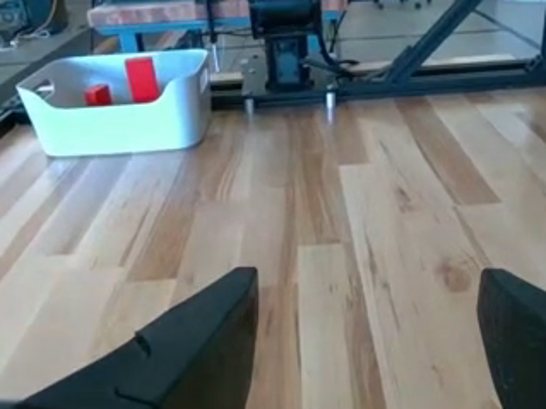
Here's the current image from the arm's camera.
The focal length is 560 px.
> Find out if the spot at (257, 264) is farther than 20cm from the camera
yes
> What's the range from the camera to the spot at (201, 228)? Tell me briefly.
Measured from the camera, the spot at (201, 228) is 47.5cm away.
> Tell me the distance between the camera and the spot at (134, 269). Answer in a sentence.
From where the picture was taken, the spot at (134, 269) is about 43.2cm away.
